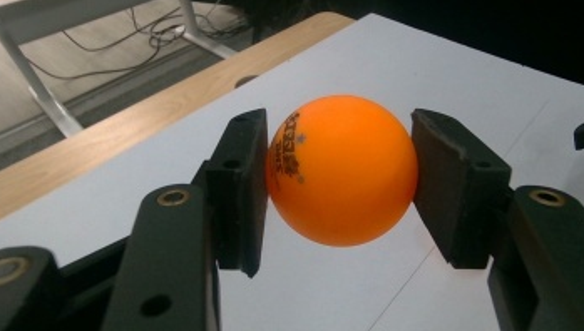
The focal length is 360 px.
between point (10, 81) and point (521, 313) which is further from camera I think point (10, 81).
Which one's nearer, point (111, 263) or point (59, 67)? Should be point (111, 263).
Find the depth of point (245, 320). Answer in metres. 0.256 meters or so.
Which one's nearer, point (99, 266) or point (97, 99)? Going with point (99, 266).
Find the distance between point (99, 266) and point (111, 263). Answer in metres. It comes to 0.002 meters.
